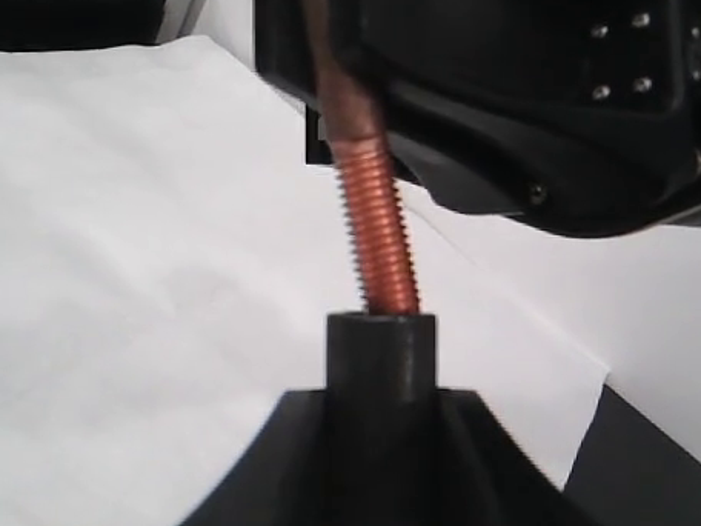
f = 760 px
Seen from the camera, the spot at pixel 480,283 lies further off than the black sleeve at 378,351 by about 0.632 meters.
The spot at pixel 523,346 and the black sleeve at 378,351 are 0.611 meters apart.
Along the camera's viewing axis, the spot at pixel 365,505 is 0.108 meters out.
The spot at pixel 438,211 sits 0.766 meters from the camera.
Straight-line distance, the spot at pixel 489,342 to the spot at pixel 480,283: 0.084 meters.
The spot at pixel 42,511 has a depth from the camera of 0.373 meters.
